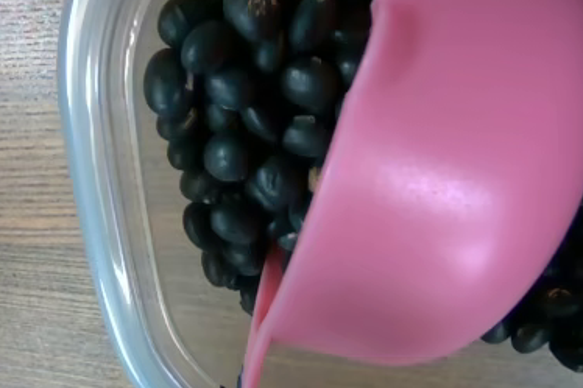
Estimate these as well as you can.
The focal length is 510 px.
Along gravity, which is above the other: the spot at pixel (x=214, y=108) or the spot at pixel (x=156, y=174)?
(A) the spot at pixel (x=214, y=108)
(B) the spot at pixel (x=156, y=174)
A

